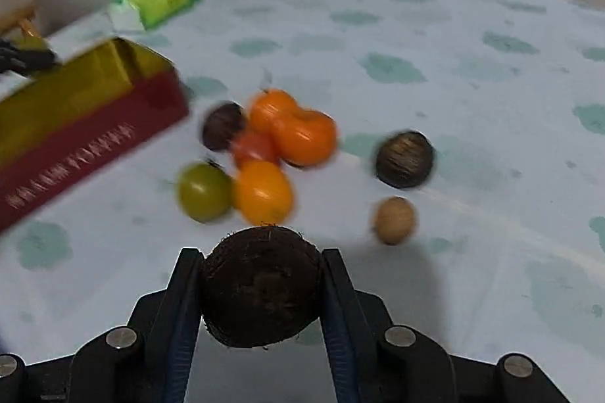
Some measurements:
Query: If you pan a magnifier downward starting at the photo's top edge, which of the green tomato at pixel column 205, row 187 or the dark brown fruit at pixel column 260, row 279 does it pass over first?
Result: the green tomato
Query: If a robot cleared objects in order of distance from the camera, farthest first, would the green tomato at pixel column 205, row 187 be cleared before the dark brown fruit at pixel column 260, row 279?
Result: yes
